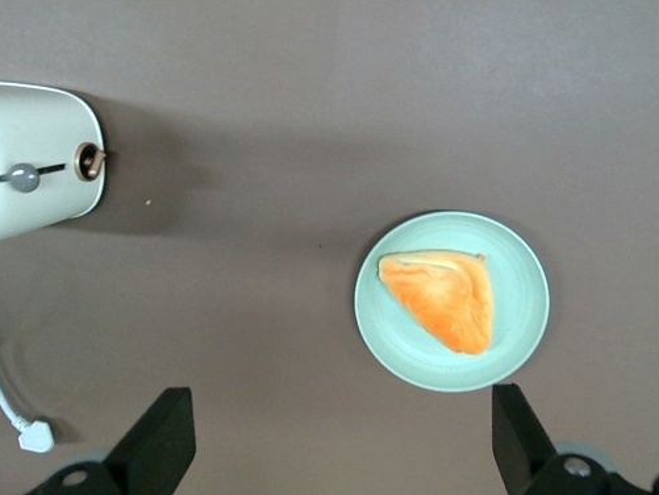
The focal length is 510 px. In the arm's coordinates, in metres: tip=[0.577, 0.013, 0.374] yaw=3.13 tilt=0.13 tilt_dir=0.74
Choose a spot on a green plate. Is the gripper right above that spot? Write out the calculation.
Green plate: pixel (407, 350)
Where the gripper would land: (406, 179)
Offset right in the image: about 0.000 m
Offset up in the image: about -0.186 m
Image right, in the arm's axes = (cos(yaw), sin(yaw)) = (cos(3.13), sin(3.13)) = (-1.000, 0.012)
Image up, in the arm's axes = (-sin(yaw), cos(yaw)) = (-0.012, -1.000)
Move = offset right * image right + offset up * image up = 0.000 * (-1.000, 0.012) + (-0.186) * (-0.012, -1.000) = (0.002, 0.186) m
Target = tip + move = (0.577, 0.013) + (0.002, 0.186) = (0.579, 0.199) m
Distance to move = sqrt(0.002^2 + 0.186^2) = 0.186 m
Lined up (within 0.02 m)? 0.186 >= 0.02, so no
